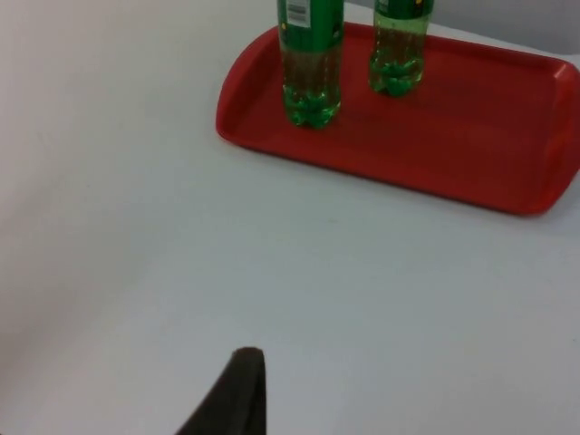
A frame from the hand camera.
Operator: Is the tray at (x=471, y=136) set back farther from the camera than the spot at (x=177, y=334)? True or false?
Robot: True
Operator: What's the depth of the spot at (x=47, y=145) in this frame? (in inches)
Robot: 24.1 inches
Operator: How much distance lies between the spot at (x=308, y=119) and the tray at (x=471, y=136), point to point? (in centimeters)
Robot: 17.2 centimeters
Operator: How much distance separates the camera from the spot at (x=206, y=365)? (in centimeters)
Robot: 43.1 centimeters
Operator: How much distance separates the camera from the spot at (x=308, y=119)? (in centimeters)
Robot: 59.6 centimeters
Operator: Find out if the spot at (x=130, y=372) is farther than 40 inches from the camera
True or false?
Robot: False
